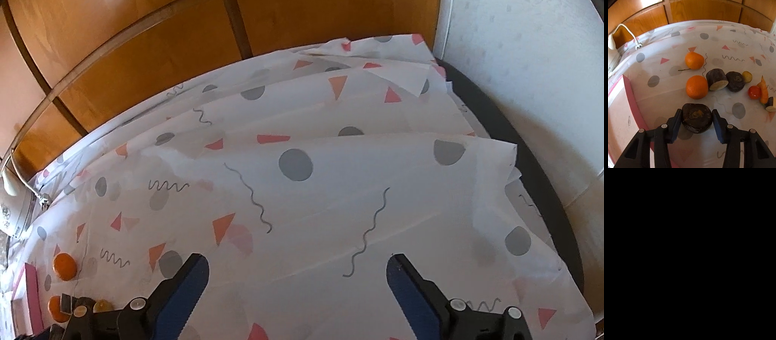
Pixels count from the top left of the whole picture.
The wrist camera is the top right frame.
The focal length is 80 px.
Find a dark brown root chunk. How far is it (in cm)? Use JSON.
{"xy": [696, 119], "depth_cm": 10.0}
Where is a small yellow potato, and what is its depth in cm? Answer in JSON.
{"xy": [747, 76], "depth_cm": 14.1}
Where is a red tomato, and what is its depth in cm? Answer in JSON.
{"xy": [754, 92], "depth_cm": 12.6}
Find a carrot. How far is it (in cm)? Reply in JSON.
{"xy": [763, 90], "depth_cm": 11.6}
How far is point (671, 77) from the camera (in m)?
0.161
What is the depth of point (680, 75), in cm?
16.3
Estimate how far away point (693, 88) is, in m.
0.117
